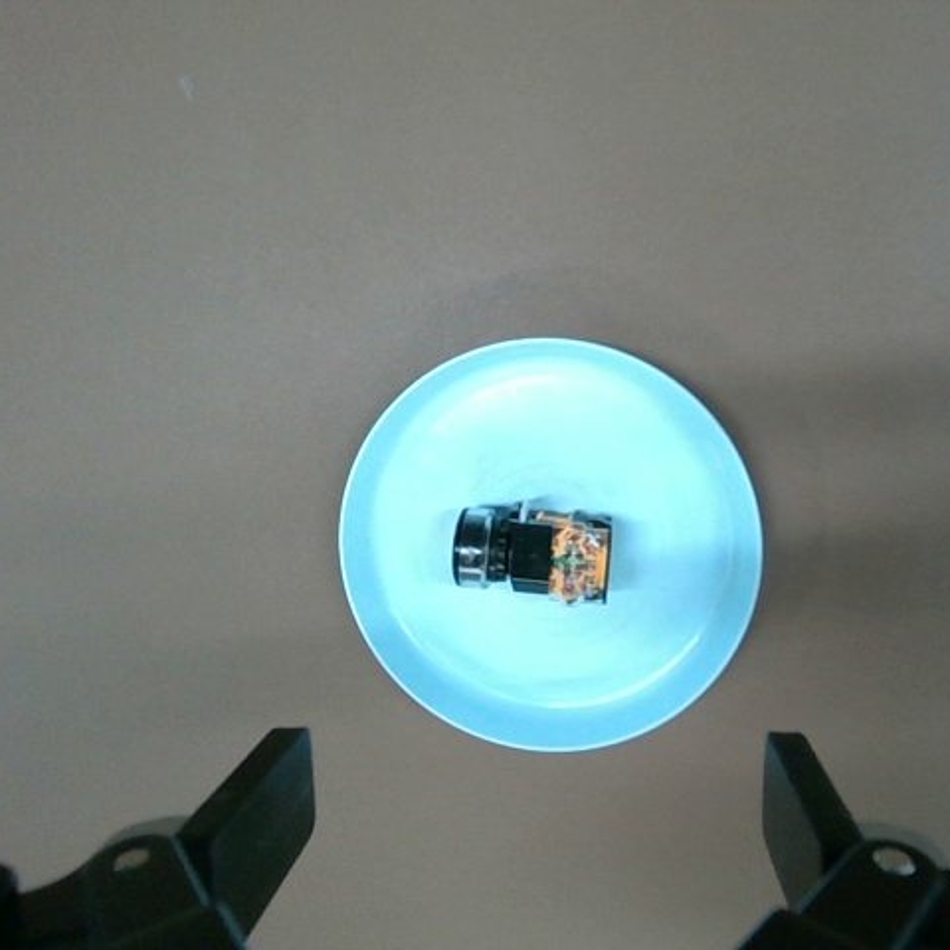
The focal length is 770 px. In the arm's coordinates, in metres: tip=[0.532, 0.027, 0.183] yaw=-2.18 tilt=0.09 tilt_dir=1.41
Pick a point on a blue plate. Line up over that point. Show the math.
Blue plate: at (561, 424)
Spot straight below the gripper: (594, 581)
Gap right in the image ≈ -0.015 m
Gap up in the image ≈ 0.065 m
Image right, in the arm's axes = (cos(yaw), sin(yaw)) = (cos(-2.18), sin(-2.18)) = (-0.572, -0.820)
Image up, in the arm's axes = (-sin(yaw), cos(yaw)) = (0.820, -0.572)
Move = gap right × image right + gap up × image up = -0.015 × (-0.572, -0.820) + 0.065 × (0.820, -0.572) = (0.062, -0.025) m
New position = tip + move = (0.532, 0.027) + (0.062, -0.025) = (0.594, 0.002) m
Distance to move = √(0.062² + (-0.025)²) = 0.067 m
Lined up before moving (within 0.02 m)? 0.067 ≥ 0.02, so no
